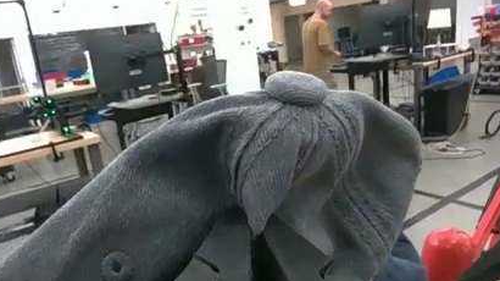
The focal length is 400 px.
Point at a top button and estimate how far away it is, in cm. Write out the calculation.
Position in the image: (296, 88)
Opposite edges: (266, 81), (325, 95)
Span in pixels = sqrt((325 - 266)^2 + (95 - 81)^2) = 61 px
Real span ≈ 1.8 cm
Distance = focal length * real span / span in pixels = 400 * 1.8 / 61 = 11.8 cm
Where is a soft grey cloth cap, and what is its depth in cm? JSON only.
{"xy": [296, 150], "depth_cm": 10.6}
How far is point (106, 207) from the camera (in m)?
0.110
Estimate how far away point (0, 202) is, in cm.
264.5
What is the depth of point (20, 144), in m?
2.818
